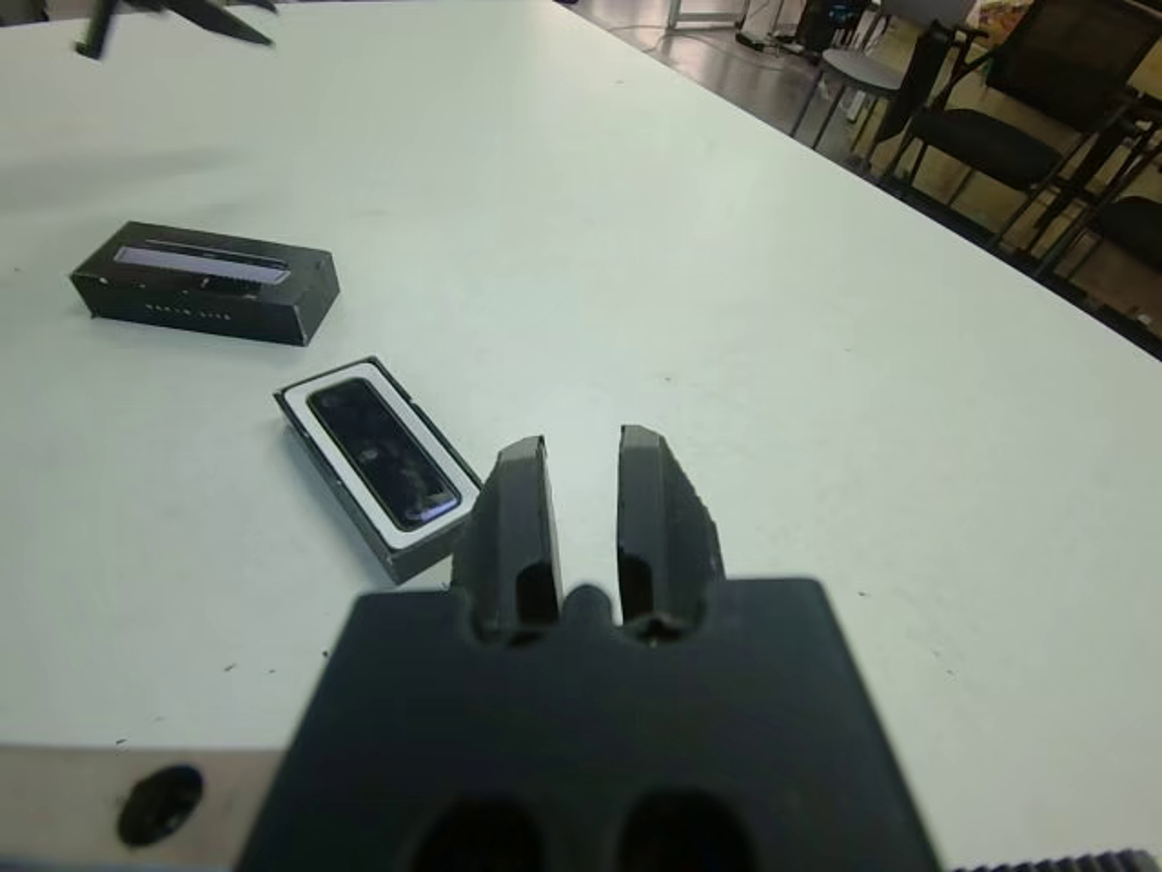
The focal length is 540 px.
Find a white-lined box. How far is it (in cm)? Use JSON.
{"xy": [325, 460], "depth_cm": 22.9}
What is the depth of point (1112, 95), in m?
1.651
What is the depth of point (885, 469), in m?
0.311
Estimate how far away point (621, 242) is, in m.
0.414
